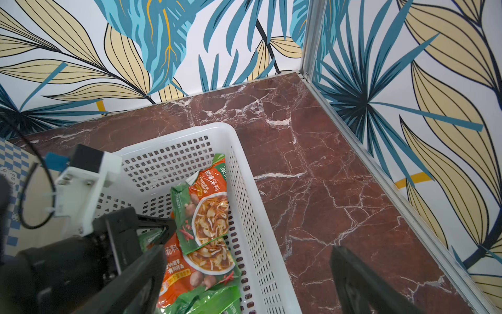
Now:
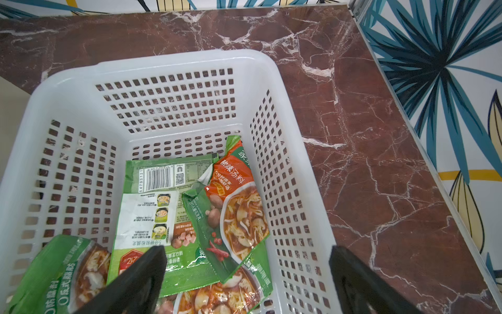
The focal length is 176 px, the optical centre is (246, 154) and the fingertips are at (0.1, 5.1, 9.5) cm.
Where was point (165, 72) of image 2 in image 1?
[163, 146]
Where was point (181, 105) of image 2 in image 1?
[176, 165]
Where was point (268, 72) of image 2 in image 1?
[229, 134]
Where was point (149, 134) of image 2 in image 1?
[155, 190]
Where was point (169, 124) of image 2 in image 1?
[169, 180]
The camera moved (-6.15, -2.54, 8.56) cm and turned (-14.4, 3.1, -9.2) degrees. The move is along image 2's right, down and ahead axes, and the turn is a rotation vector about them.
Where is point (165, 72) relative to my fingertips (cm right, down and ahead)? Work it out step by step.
Same point in image 1: (163, 146)
Lens distortion: small
Corrected for the turn = (163, 146) rotated by (14.4, -3.1, 9.2) degrees = (152, 84)
Disparity in x = 152 - 165 = -13 px
Pixels from centre = 152 - 246 = -94 px
Depth = (focal length * move right - pixels from centre * move ahead) / disparity = (176 * (-6.15) - (-94) * 8.56) / (-13) = (-1082.4 - (-804.64)) / (-13) = -277.76 / (-13) = 21.4 cm
Right of the camera: about -9.9 cm
Down from the camera: about -9.3 cm
From the fingertips = (right, down, depth) - fingertips = (-9.9, -9.3, 21.4) - (0.1, 5.1, 9.5) = (-10.0, -14.4, 11.9) cm
Is that point where the fingertips would close? no
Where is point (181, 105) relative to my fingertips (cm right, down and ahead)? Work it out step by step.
Same point in image 1: (176, 165)
Lens distortion: small
Corrected for the turn = (176, 165) rotated by (14.4, -3.1, 9.2) degrees = (166, 107)
Disparity in x = 166 - 181 = -15 px
Pixels from centre = 166 - 246 = -80 px
Depth = (focal length * move right - pixels from centre * move ahead) / disparity = (176 * (-6.15) - (-80) * 8.56) / (-15) = (-1082.4 - (-684.8)) / (-15) = -397.6 / (-15) = 26.5 cm
Right of the camera: about -9.8 cm
Down from the camera: about -6.9 cm
From the fingertips = (right, down, depth) - fingertips = (-9.8, -6.9, 26.5) - (0.1, 5.1, 9.5) = (-9.9, -12.0, 17.0) cm
Is that point where the fingertips would close? no
